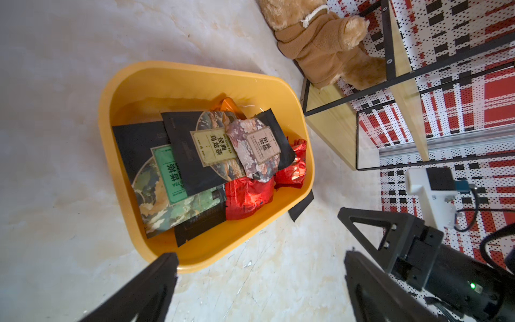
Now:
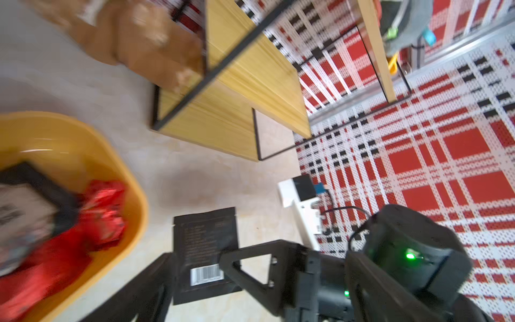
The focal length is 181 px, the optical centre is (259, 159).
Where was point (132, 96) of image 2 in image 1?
[293, 84]
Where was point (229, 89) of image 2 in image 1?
[399, 95]
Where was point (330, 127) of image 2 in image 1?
[425, 162]
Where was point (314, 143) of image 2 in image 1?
[400, 173]
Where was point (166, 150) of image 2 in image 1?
hidden
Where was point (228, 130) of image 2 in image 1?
[340, 133]
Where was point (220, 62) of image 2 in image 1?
[418, 71]
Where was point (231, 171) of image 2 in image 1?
[336, 170]
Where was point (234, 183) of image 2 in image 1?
[337, 181]
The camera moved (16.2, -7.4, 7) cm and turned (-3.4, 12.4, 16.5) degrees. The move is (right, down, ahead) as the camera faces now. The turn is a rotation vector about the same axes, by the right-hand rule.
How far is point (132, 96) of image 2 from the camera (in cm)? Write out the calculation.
Same point in image 1: (293, 84)
Lens distortion: small, but non-square pixels can throw off triangulation
Depth ≈ 31.4 cm
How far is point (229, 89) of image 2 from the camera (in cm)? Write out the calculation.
Same point in image 1: (399, 95)
Lens distortion: small
With the camera's turn undone = (399, 95) rotated by (3.4, -12.4, -16.5) degrees = (326, 62)
Disparity in x = 326 - 229 = 97 px
Pixels from centre = 326 - 259 = 67 px
Depth = (focal length * move right - pixels from centre * move ahead) / disparity = (181 * 16.2 - 67 * 7) / 97 = (2932.2 - 469) / 97 = 2463.2 / 97 = 25.4 cm
